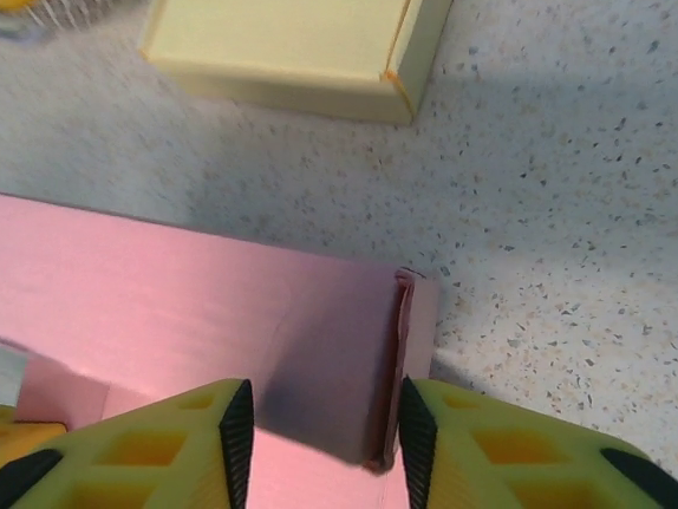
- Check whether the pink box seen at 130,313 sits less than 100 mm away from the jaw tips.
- yes
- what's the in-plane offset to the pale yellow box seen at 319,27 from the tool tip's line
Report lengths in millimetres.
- left 2 mm; up 62 mm
